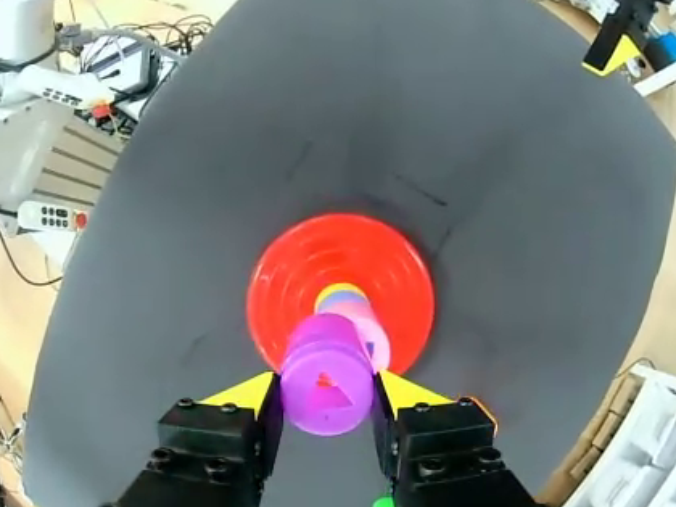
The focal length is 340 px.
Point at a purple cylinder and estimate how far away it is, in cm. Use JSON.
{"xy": [327, 375], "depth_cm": 10.4}
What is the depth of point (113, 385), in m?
0.320
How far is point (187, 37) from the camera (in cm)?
101.9
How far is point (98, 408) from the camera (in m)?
0.320
